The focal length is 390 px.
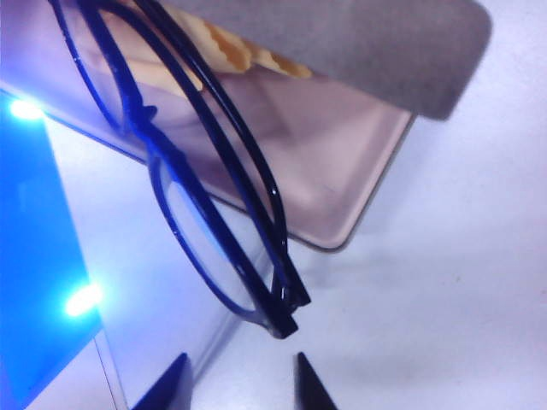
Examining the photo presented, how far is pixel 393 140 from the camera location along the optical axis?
0.456 ft

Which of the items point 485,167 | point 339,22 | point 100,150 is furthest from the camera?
point 100,150

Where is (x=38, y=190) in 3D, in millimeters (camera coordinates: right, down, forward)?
(-109, -6, 178)

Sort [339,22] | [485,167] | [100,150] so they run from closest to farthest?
[339,22], [485,167], [100,150]

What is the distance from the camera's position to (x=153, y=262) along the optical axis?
0.570ft

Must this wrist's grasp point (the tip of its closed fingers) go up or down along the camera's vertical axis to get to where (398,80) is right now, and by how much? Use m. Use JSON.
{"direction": "up", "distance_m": 0.055}

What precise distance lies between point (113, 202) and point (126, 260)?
1.05 inches

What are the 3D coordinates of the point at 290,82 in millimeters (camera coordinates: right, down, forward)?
(4, -44, 142)

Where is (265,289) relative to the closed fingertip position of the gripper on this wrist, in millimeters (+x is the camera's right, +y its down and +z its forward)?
(5, -14, 7)

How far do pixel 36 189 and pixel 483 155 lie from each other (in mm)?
186

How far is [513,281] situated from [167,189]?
0.451ft

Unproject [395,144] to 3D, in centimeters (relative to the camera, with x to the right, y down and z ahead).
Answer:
(4.2, -2.1, 13.9)

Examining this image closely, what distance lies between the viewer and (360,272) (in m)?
0.154

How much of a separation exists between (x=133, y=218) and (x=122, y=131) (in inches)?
1.48

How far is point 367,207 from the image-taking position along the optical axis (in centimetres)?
14.7

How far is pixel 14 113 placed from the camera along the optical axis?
17.1cm

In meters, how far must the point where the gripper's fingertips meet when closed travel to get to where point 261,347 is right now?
0.081

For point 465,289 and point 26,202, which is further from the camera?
point 26,202

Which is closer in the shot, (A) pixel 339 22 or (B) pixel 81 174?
(A) pixel 339 22

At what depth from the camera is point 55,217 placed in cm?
18.0

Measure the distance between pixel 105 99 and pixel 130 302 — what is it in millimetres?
92

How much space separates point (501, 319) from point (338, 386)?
7.1 cm

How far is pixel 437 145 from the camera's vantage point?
0.137 m

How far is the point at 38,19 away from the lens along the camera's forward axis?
159 millimetres

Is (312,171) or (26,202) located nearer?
(312,171)

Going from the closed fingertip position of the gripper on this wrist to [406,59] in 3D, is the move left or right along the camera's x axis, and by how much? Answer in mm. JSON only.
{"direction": "right", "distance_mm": 27}

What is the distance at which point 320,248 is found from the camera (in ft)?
0.508
